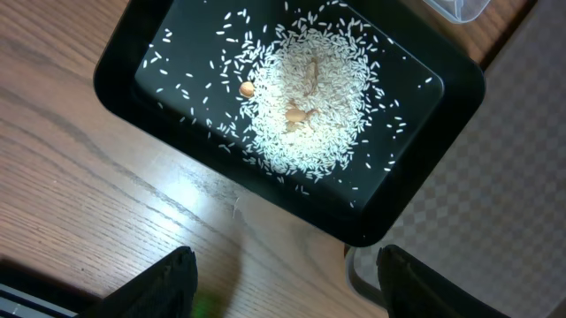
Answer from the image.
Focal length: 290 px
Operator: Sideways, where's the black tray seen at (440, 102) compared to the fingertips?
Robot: Right by 5.9 in.
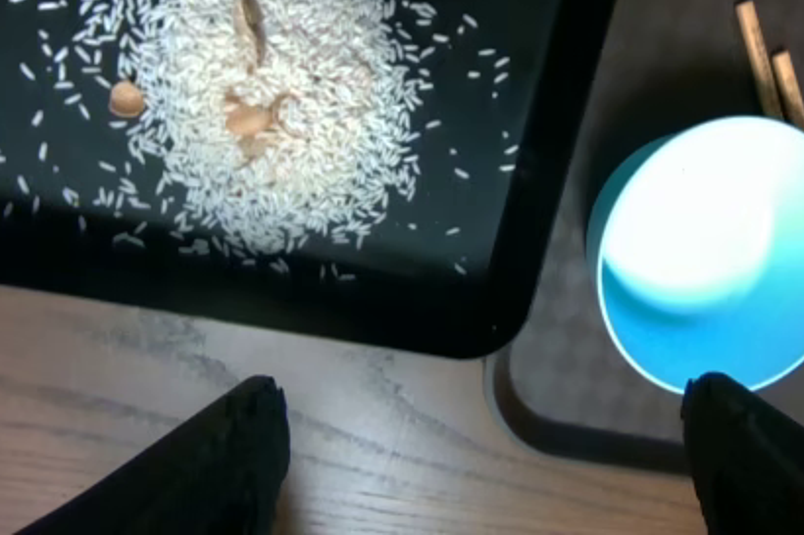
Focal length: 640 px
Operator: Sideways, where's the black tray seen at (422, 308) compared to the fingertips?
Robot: Left by 1.0 in.
